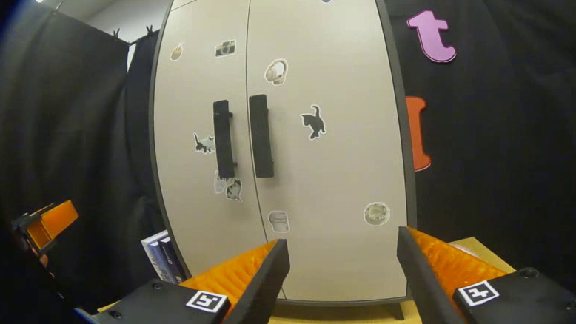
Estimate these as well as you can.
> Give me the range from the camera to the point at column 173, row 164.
480 millimetres.
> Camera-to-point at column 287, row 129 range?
392 millimetres.
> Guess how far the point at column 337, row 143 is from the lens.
371 millimetres.
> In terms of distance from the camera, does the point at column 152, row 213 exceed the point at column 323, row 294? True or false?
True.
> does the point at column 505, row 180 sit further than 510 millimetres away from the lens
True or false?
True.
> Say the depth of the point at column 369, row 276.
394 millimetres.
